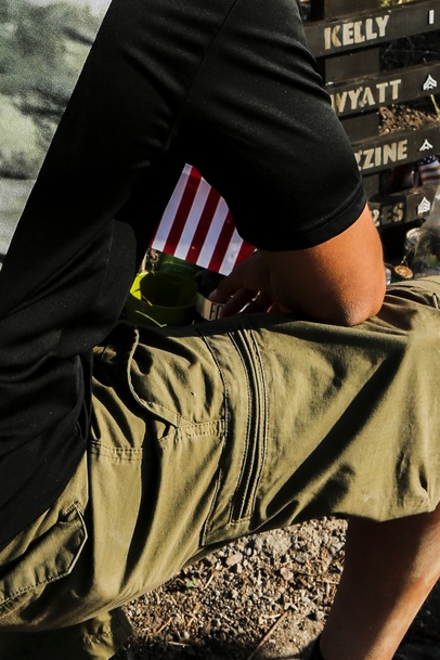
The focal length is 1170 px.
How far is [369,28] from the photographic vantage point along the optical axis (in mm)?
3600

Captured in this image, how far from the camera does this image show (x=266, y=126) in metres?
1.64

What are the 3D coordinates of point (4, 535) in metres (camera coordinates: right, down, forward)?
(-0.30, 0.29, 1.69)

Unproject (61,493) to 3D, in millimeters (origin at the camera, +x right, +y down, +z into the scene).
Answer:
(-235, 237, 1763)

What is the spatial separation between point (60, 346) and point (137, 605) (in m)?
1.34

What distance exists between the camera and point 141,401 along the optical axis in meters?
1.86

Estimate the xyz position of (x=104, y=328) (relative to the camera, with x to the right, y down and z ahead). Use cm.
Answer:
(-18, 0, 181)

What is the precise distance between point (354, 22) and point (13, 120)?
2284 mm

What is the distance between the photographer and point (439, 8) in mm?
3735

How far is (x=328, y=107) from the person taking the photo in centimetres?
173

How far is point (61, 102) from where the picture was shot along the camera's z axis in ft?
4.94

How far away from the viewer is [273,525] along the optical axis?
2.03 m

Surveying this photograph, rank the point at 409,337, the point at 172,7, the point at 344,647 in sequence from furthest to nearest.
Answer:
the point at 344,647 → the point at 409,337 → the point at 172,7

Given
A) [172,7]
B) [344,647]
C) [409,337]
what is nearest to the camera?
[172,7]

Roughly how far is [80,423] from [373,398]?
0.49m

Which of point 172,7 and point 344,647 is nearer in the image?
point 172,7

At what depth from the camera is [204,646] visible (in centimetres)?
281

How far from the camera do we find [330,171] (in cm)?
171

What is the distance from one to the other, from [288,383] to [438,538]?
1.56 feet

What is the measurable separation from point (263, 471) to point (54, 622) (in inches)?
15.7

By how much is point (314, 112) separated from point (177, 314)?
5.52 ft

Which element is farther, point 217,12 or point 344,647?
point 344,647

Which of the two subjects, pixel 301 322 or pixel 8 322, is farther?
pixel 301 322
